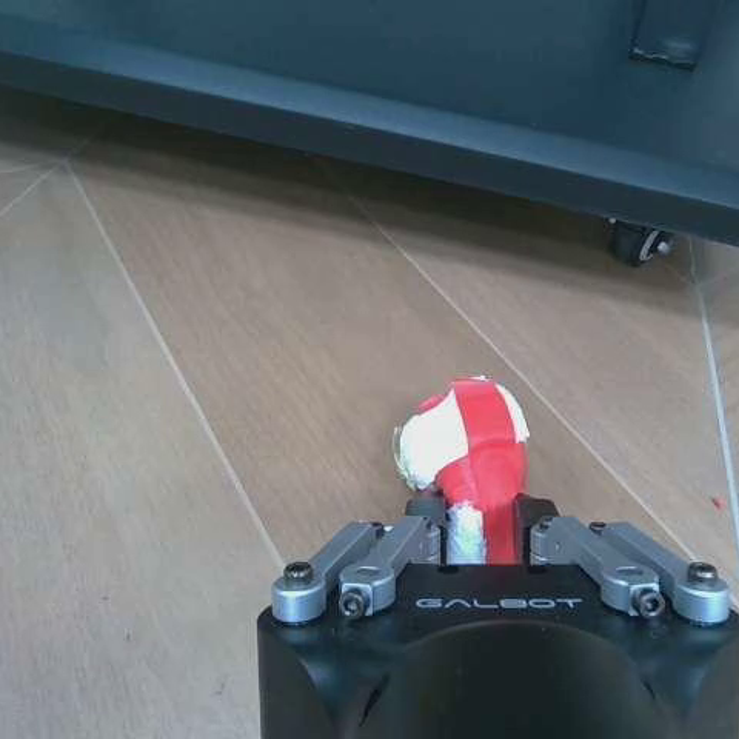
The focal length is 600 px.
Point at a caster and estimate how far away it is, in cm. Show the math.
Location: (639, 240)
Opposite edges: (609, 239), (666, 252)
Span in pixels = sqrt((666 - 609)^2 + (252 - 239)^2) = 58 px
Physical span ≈ 3.5 cm
Distance from the camera = focal length * physical span / span in pixels = 600 * 3.5 / 58 = 36.2 cm
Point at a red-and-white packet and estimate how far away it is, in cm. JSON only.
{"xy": [464, 439], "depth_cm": 20.8}
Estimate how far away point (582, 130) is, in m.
0.294
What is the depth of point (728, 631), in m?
0.121
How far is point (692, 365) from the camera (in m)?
0.323
